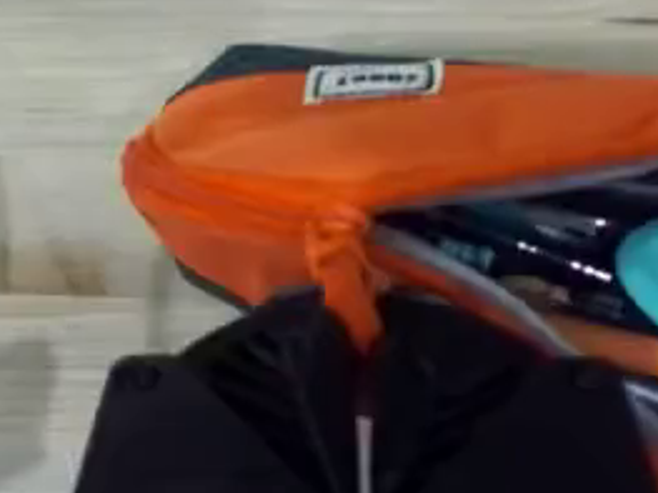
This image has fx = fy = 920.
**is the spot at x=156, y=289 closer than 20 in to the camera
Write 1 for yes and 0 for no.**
1

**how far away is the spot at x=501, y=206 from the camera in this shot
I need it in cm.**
25.7 cm.

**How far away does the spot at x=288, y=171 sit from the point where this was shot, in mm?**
205 mm.

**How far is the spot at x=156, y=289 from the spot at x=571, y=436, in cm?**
19.9 cm.

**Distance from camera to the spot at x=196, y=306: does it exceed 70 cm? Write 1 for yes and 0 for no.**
0

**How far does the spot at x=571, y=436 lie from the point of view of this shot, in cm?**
12.4 cm.

